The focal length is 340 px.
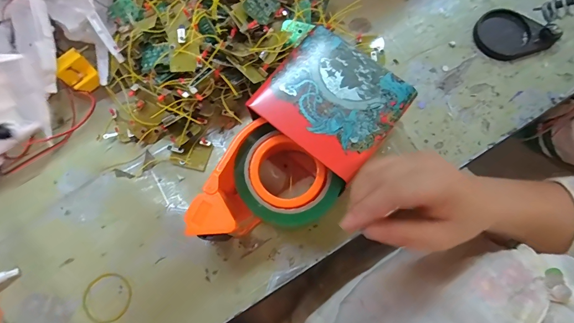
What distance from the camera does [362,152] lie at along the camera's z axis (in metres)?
0.289

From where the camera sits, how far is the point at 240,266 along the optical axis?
0.360 meters

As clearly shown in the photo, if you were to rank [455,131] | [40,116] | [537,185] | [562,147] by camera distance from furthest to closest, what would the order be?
[562,147] > [455,131] > [537,185] > [40,116]

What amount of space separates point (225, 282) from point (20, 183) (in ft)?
0.846

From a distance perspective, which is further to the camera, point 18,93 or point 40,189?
point 40,189

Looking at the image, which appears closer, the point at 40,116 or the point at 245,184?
the point at 40,116

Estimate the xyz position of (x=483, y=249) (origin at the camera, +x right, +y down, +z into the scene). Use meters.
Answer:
(0.184, 0.082, 0.310)

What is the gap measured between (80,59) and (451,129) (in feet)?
1.402

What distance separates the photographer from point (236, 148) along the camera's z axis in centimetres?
32.0

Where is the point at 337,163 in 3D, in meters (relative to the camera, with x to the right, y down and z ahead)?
(0.044, 0.002, 0.289)

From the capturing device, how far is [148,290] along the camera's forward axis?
36.1cm

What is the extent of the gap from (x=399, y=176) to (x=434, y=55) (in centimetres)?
24.7

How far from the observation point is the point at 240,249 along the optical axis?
363mm

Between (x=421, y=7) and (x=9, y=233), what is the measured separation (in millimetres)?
547

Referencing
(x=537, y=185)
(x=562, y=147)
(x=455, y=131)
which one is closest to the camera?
(x=537, y=185)

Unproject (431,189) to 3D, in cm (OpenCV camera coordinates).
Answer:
(9.8, 1.9, 22.5)

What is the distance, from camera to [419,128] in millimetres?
385

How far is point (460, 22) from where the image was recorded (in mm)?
415

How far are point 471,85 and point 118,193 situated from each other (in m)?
0.426

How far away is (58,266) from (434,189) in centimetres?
37.9

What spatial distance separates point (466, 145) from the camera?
37.5cm

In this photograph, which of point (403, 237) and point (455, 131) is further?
point (455, 131)

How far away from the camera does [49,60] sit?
0.372 metres
